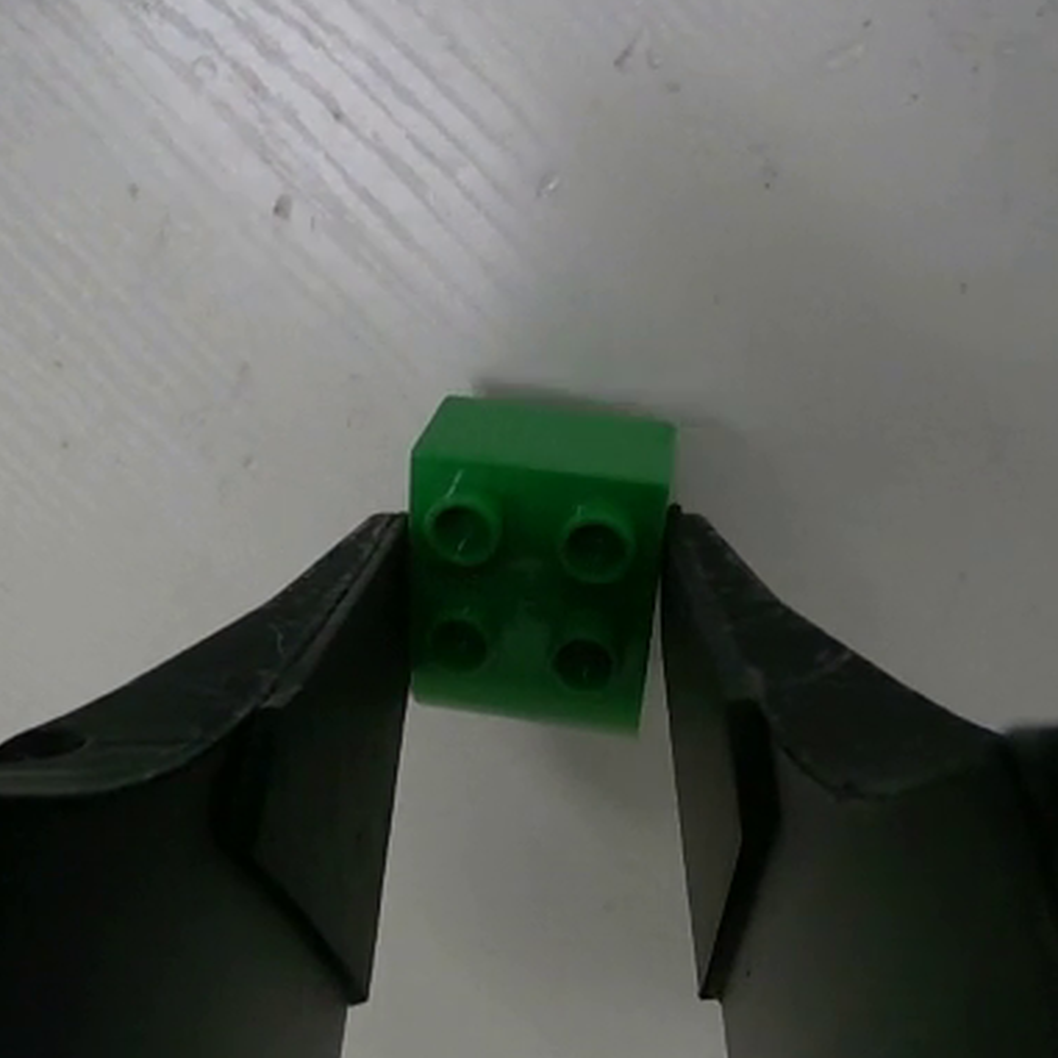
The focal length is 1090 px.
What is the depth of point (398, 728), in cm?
13.1
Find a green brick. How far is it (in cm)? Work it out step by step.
Position in the image: (542, 531)
Endpoints: (509, 716), (550, 407)
Span in pixels = √((550 − 509)² + (716 − 407)²) = 312 px
Actual span ≈ 4.1 cm
Depth = focal length × actual span ÷ span in pixels = 1090 × 4.1 ÷ 312 = 14.3 cm
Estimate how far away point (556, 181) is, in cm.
14.3
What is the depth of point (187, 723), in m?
0.079
